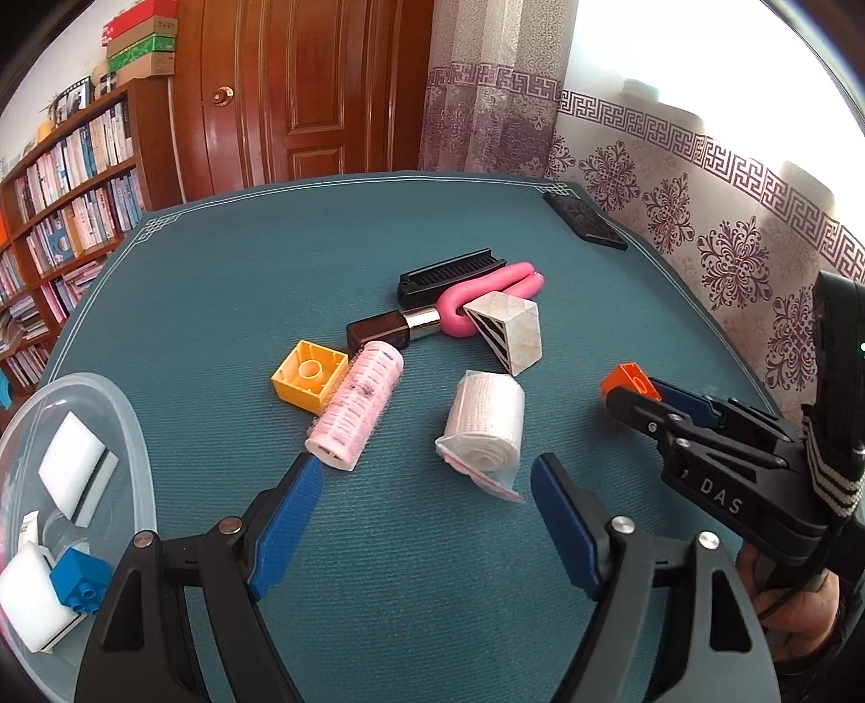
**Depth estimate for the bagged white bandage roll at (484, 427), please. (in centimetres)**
Roughly 14.1 centimetres.

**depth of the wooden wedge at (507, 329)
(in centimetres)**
Roughly 19.0 centimetres.

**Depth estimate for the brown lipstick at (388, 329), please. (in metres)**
Roughly 0.199 metres.

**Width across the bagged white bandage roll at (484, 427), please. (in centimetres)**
Roughly 3.7 centimetres.

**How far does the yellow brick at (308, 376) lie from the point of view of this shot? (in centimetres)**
Roughly 17.6 centimetres.

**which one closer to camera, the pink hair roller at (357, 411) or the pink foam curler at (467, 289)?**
The pink hair roller.

